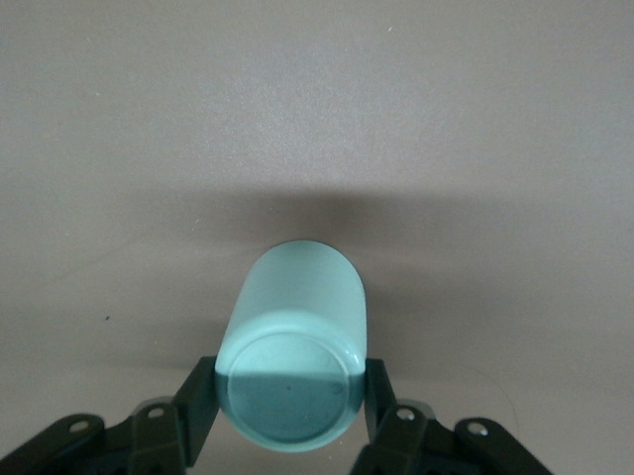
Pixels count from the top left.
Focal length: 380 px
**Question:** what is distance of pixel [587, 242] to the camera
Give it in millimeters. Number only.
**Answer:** 210

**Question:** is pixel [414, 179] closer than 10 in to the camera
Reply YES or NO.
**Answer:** YES.

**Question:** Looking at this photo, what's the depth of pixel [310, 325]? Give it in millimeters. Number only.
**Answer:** 137

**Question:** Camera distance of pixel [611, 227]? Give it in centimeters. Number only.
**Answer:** 20.8

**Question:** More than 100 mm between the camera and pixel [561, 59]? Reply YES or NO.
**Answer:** YES.

